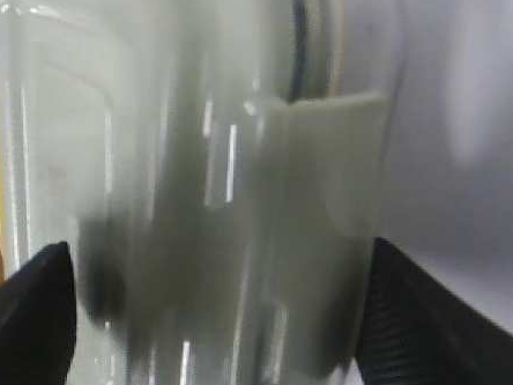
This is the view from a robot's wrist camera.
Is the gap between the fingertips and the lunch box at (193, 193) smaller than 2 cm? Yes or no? no
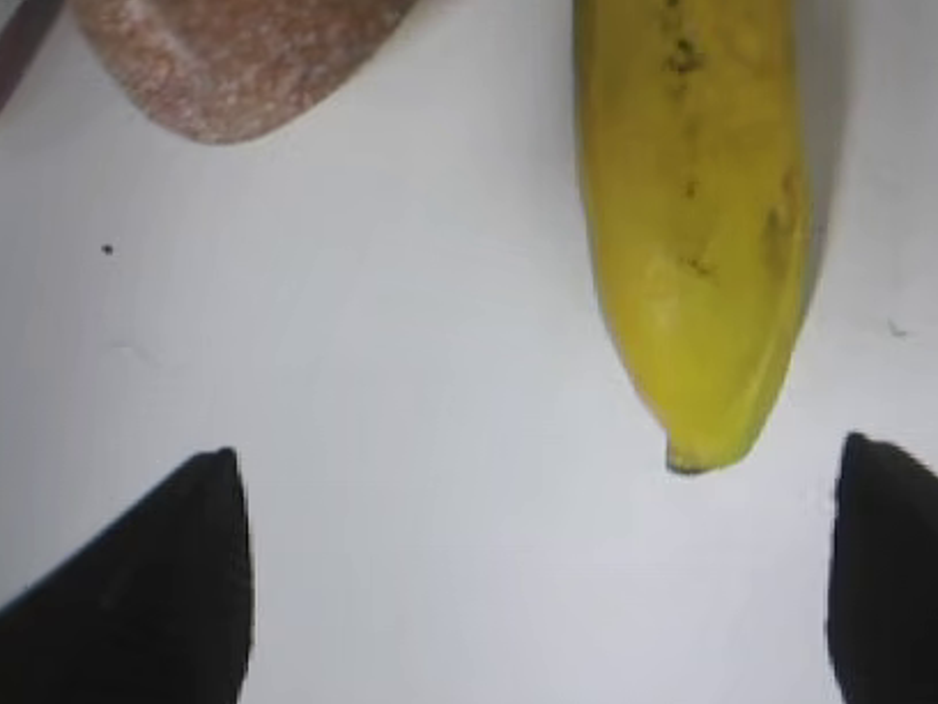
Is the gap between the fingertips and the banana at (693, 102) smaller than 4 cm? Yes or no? no
